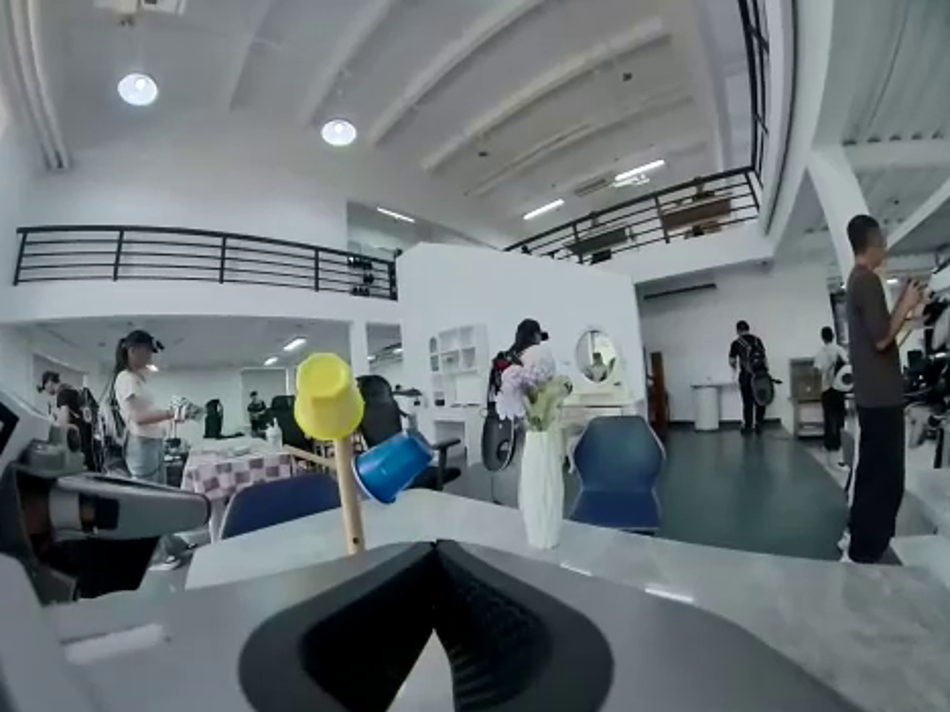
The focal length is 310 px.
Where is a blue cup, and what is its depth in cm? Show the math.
Location: (394, 467)
Endpoints: (362, 488), (424, 439)
Span in the image = sqrt((424 - 362)**2 + (488 - 439)**2) = 79 px
Physical span ~ 8.9 cm
Distance from the camera = focal length * physical span / span in the image = 310 * 8.9 / 79 = 34.9 cm
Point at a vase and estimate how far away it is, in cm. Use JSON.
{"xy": [543, 483], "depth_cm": 49.0}
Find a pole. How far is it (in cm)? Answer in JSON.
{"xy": [350, 504], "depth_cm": 34.8}
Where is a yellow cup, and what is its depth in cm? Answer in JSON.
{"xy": [329, 398], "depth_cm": 26.0}
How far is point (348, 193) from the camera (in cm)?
516.9
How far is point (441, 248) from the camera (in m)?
4.711
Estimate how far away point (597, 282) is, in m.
3.108
